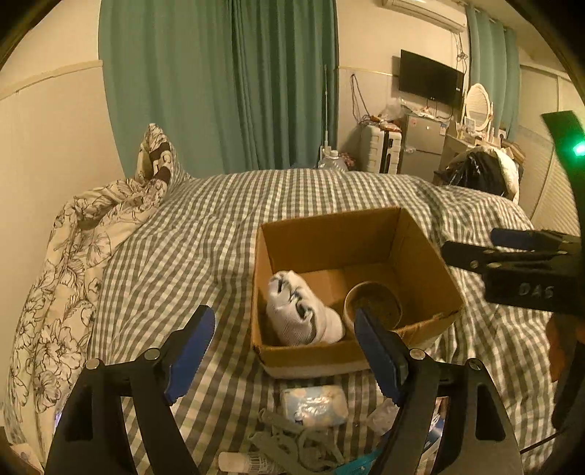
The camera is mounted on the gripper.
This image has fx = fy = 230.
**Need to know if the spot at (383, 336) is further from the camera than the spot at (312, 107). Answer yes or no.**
no

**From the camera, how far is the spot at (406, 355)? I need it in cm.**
6.8 centimeters from the camera.

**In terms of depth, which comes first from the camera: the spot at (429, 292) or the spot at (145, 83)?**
I'd say the spot at (429, 292).

